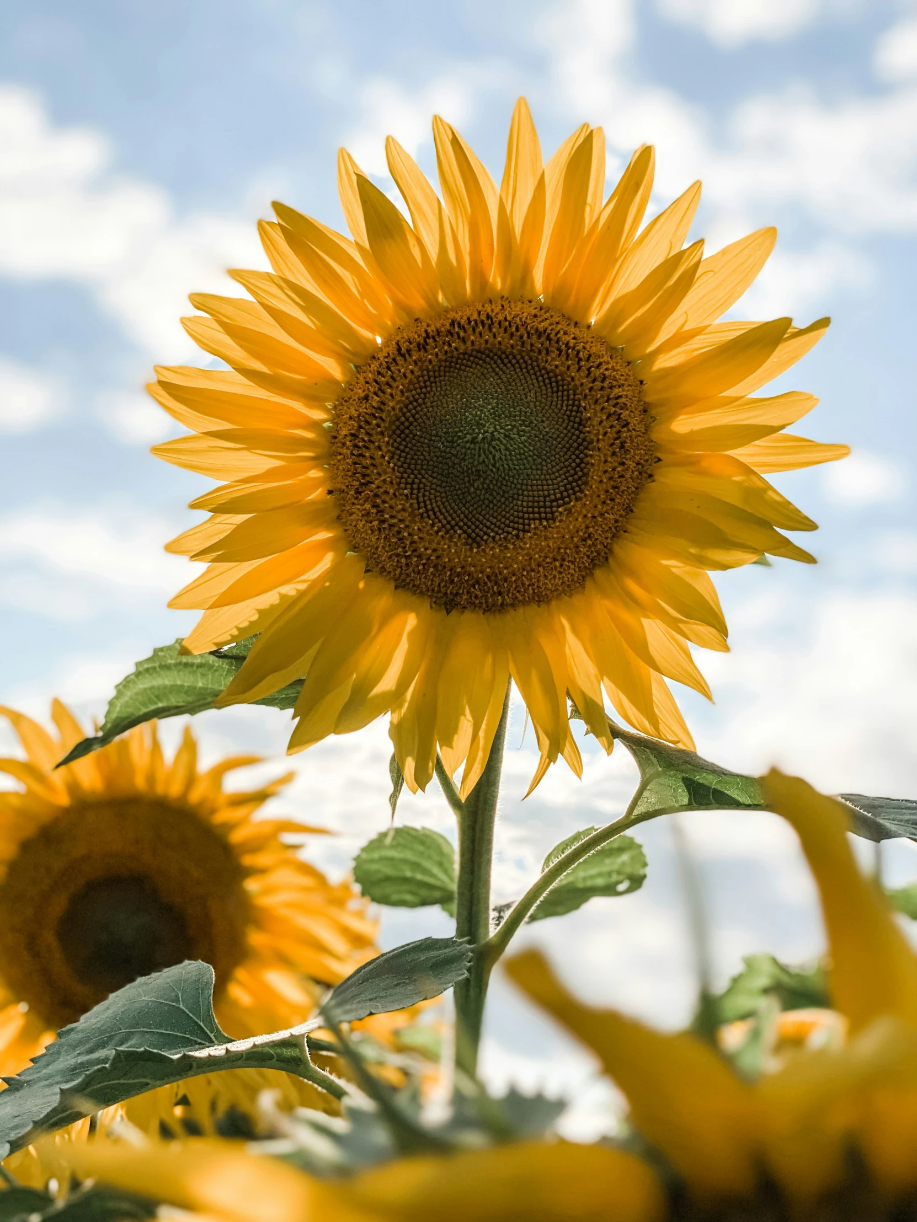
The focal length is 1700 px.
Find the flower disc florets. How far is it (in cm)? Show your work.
Pixel: (490, 455)
Edges: (346, 533), (635, 376)
Size in pixels = √((635 - 346)² + (533 - 376)²) = 329 px
True size ≈ 11.1 cm
Depth = focal length × true size / size in pixels = 1700 × 11.1 / 329 = 57.4 cm
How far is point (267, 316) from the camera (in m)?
0.552
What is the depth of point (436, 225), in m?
0.543
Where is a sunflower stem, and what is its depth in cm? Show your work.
Pixel: (474, 894)
Edges: (463, 1070), (507, 685)
Size in pixels = √((507 - 463)² + (1070 - 685)²) = 388 px
True size ≈ 11.9 cm
Depth = focal length × true size / size in pixels = 1700 × 11.9 / 388 = 52.1 cm
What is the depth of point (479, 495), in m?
0.576
